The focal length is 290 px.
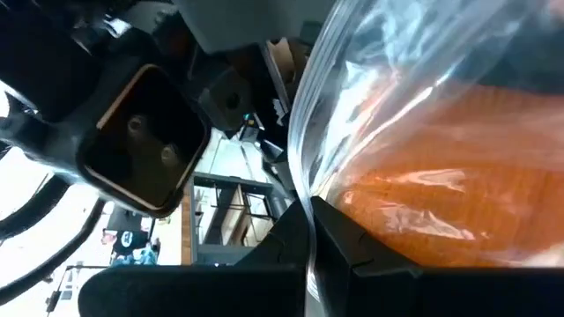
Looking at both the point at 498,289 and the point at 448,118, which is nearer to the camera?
the point at 498,289

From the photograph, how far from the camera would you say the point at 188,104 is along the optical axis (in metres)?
0.113

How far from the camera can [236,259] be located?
1.349m

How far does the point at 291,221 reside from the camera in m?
0.081

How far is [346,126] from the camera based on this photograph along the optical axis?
10.0 centimetres

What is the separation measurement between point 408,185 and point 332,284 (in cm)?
4.0

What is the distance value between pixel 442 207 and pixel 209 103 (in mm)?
88

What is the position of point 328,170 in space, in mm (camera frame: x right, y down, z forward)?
(15, 3, 99)

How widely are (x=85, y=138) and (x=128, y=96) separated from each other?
19 millimetres

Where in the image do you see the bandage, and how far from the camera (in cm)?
(440, 194), 8.9 cm

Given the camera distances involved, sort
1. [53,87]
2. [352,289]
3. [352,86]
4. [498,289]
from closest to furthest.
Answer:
[498,289] < [352,289] < [53,87] < [352,86]

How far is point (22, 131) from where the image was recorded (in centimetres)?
8.0

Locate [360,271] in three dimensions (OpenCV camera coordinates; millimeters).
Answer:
(15, 22, 56)

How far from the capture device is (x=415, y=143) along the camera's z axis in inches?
3.64

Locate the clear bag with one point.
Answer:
(306, 198)

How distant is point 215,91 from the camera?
0.108 m

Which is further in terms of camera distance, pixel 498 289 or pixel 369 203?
pixel 369 203

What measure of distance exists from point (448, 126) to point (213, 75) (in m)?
0.085

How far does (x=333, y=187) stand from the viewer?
0.097 metres
